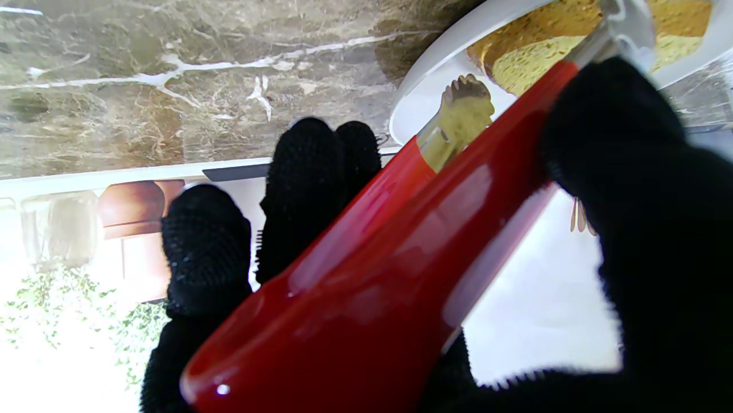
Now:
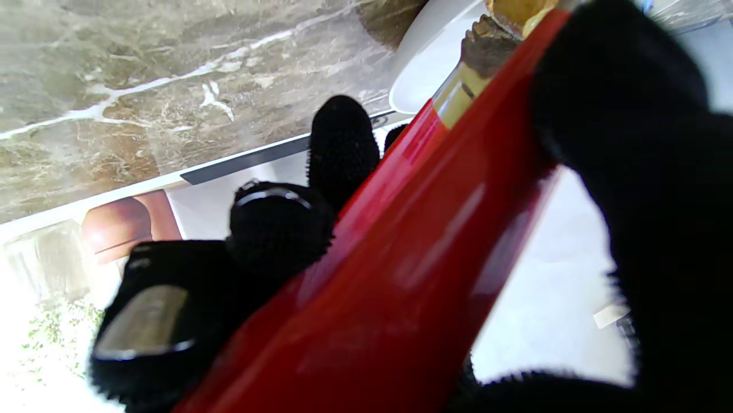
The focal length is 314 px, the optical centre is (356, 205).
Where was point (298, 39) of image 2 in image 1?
[346, 54]
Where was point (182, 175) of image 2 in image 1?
[204, 171]
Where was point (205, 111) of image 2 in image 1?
[249, 104]
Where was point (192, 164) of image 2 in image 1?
[219, 158]
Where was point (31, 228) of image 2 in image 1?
[52, 190]
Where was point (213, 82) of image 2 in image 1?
[265, 77]
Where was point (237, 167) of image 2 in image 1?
[256, 173]
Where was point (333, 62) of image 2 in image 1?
[370, 84]
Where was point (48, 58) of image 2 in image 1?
[146, 19]
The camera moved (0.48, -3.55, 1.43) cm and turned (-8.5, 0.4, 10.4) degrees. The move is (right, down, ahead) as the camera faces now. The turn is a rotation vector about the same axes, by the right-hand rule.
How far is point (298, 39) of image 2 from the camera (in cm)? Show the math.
Match in image 1: (346, 54)
Lens distortion: small
Corrected for the turn = (346, 54) rotated by (8.5, -0.4, -10.4) degrees = (309, -3)
Disparity in y = -3 − 39 = -42 px
Pixels from centre = -3 − 205 = -208 px
Depth = (focal length × move down − pixels from centre × move ahead) ÷ disparity = (314 × (-3.55) − (-208) × 1.43) ÷ (-42) = (-1114.7 − (-297.44)) ÷ (-42) = -817.26 ÷ (-42) = 19.5 cm
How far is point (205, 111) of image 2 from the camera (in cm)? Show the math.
Match in image 1: (249, 104)
Lens distortion: small
Corrected for the turn = (249, 104) rotated by (8.5, -0.4, -10.4) degrees = (219, 73)
Disparity in y = 73 − 111 = -38 px
Pixels from centre = 73 − 205 = -132 px
Depth = (focal length × move down − pixels from centre × move ahead) ÷ disparity = (314 × (-3.55) − (-132) × 1.43) ÷ (-38) = (-1114.7 − (-188.76)) ÷ (-38) = -925.94 ÷ (-38) = 24.4 cm
